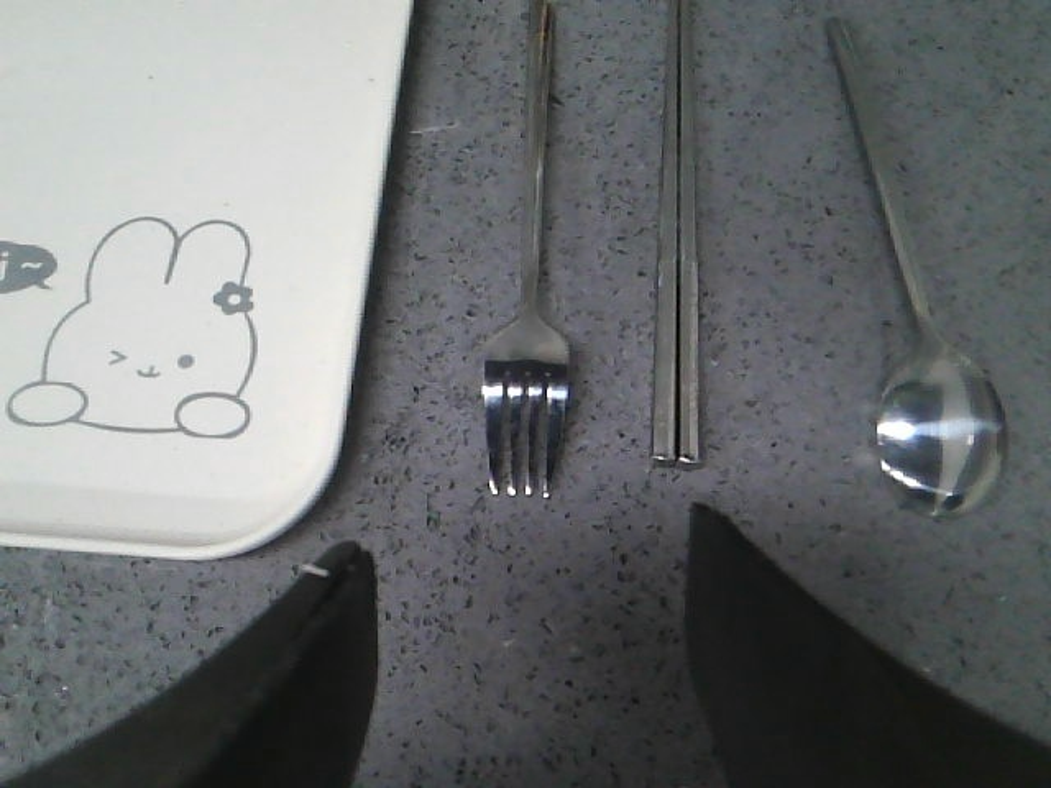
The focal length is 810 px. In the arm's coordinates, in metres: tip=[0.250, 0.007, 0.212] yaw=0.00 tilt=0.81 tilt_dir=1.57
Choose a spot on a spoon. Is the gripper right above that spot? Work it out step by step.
Spoon: pixel (940, 417)
Going straight down, the gripper lands at: (541, 672)
Offset right in the picture ≈ 0.116 m
Offset up in the picture ≈ 0.068 m
Picture right, in the arm's axes = (cos(yaw), sin(yaw)) = (cos(0.00), sin(0.00)) = (1.000, 0.000)
Picture up, in the arm's axes = (-sin(yaw), cos(yaw)) = (0.000, 1.000)
Move = offset right × picture right + offset up × picture up = 0.116 × (1.000, 0.000) + 0.068 × (0.000, 1.000) = (0.116, 0.068) m
New position = tip + move = (0.250, 0.007) + (0.116, 0.068) = (0.366, 0.075) m
Distance to move = √(0.116² + 0.068²) = 0.134 m
Lined up (within 0.02 m)? 0.134 ≥ 0.02, so no
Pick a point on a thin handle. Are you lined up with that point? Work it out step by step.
Thin handle: pixel (859, 94)
Going straight down, the gripper lands at: (541, 672)
Offset right in the picture ≈ 0.115 m
Offset up in the picture ≈ 0.188 m
Picture right, in the arm's axes = (cos(yaw), sin(yaw)) = (cos(0.00), sin(0.00)) = (1.000, 0.000)
Picture up, in the arm's axes = (-sin(yaw), cos(yaw)) = (0.000, 1.000)
Move = offset right × picture right + offset up × picture up = 0.115 × (1.000, 0.000) + 0.188 × (0.000, 1.000) = (0.115, 0.188) m
New position = tip + move = (0.250, 0.007) + (0.115, 0.188) = (0.365, 0.195) m
Distance to move = √(0.115² + 0.188²) = 0.220 m
Lined up (within 0.02 m)? 0.220 ≥ 0.02, so no
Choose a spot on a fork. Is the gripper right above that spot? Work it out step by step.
Fork: pixel (527, 353)
Going straight down, the gripper lands at: (541, 672)
Offset right in the picture ≈ -0.002 m
Offset up in the picture ≈ 0.084 m
Picture right, in the arm's axes = (cos(yaw), sin(yaw)) = (cos(0.00), sin(0.00)) = (1.000, 0.000)
Picture up, in the arm's axes = (-sin(yaw), cos(yaw)) = (0.000, 1.000)
Move = offset right × picture right + offset up × picture up = -0.002 × (1.000, 0.000) + 0.084 × (0.000, 1.000) = (-0.002, 0.084) m
New position = tip + move = (0.250, 0.007) + (-0.002, 0.084) = (0.248, 0.091) m
Distance to move = √((-0.002)² + 0.084²) = 0.084 m
Lined up (within 0.02 m)? 0.084 ≥ 0.02, so no
